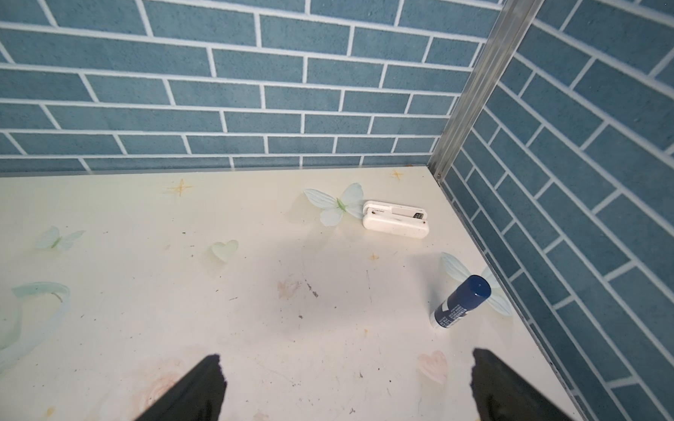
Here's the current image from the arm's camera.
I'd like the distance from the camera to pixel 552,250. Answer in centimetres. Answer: Close to 36.3 centimetres.
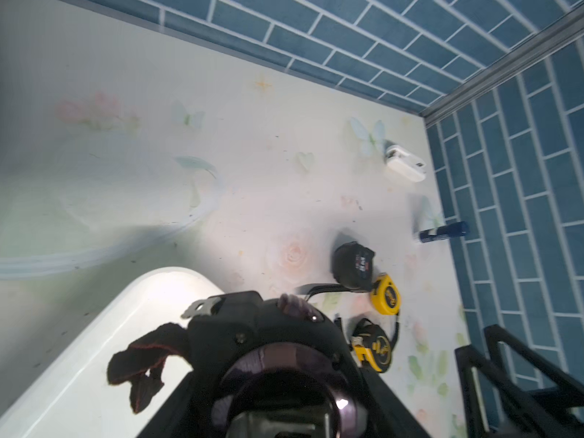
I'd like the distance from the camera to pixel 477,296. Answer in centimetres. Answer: Close to 59.6 centimetres.
